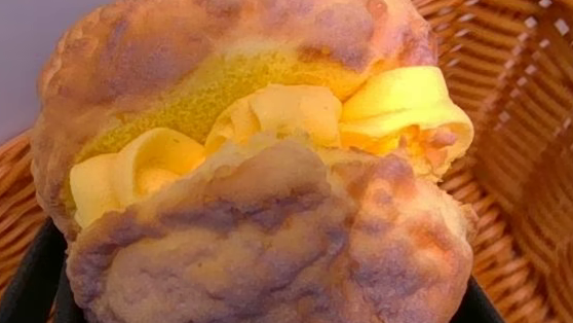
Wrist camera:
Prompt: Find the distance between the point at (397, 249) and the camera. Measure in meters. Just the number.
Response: 0.096

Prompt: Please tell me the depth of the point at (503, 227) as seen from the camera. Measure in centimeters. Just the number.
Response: 25.7

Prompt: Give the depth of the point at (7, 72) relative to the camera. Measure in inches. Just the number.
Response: 7.2

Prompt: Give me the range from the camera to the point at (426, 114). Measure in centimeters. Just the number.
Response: 11.0

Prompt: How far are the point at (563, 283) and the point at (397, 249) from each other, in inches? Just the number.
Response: 6.3

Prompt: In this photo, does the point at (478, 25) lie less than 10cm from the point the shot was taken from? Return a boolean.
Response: False

